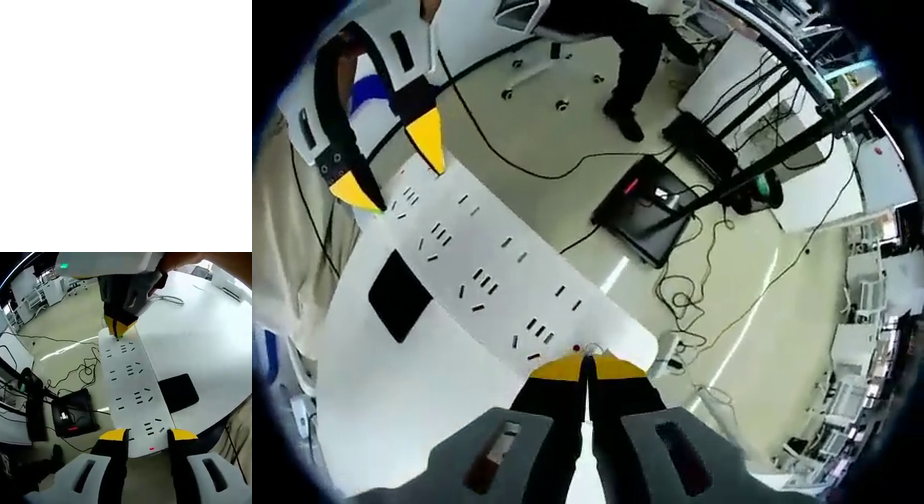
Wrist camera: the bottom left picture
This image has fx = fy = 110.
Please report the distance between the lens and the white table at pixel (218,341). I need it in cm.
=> 18.9 cm.
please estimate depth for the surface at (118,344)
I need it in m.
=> 0.182 m.
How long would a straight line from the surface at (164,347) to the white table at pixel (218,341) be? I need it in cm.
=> 15.9 cm.
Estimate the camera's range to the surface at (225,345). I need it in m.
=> 0.184 m.
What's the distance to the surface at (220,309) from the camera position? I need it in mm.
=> 273 mm.
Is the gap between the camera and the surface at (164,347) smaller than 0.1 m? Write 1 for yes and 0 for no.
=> 0
